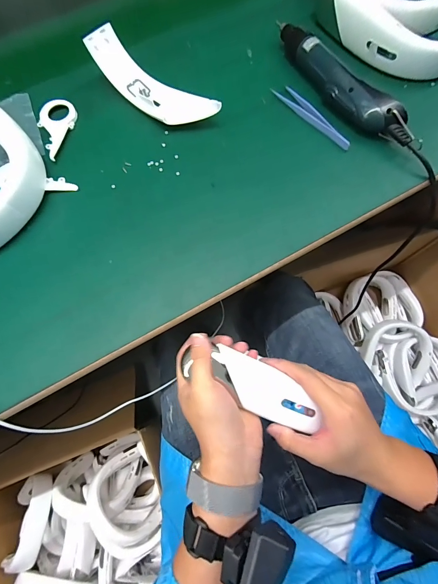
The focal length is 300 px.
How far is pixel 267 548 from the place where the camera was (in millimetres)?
234

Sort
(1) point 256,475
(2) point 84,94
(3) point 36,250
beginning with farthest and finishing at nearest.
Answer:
(2) point 84,94, (3) point 36,250, (1) point 256,475

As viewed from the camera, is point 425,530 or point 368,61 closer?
point 425,530

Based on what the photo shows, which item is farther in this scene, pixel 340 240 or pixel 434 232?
pixel 340 240

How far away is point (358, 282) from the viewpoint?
104.8 cm

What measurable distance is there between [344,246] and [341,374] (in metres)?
0.86

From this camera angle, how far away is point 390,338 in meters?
1.02

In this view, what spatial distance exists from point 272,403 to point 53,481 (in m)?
0.71

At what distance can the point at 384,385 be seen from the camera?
0.92m

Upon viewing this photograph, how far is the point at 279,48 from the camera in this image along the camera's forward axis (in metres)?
0.42

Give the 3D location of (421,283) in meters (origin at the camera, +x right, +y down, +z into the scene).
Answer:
(0.685, -0.029, 1.017)

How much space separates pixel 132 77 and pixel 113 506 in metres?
0.84

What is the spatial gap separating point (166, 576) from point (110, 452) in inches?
26.75

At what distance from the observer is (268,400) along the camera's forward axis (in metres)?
0.32

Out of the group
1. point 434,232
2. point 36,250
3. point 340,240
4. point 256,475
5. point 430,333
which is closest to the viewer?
point 256,475

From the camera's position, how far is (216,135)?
37.8 cm

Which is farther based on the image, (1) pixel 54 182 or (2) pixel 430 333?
(2) pixel 430 333

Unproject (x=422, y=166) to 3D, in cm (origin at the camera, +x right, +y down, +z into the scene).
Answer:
(24.0, -14.8, 35.5)

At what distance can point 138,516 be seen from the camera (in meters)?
0.75

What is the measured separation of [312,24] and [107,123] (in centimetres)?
32.6

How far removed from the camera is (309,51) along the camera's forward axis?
1.260 ft

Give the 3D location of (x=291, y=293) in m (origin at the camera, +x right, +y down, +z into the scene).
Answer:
(0.141, 0.003, 0.583)

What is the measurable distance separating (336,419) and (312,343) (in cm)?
22.0
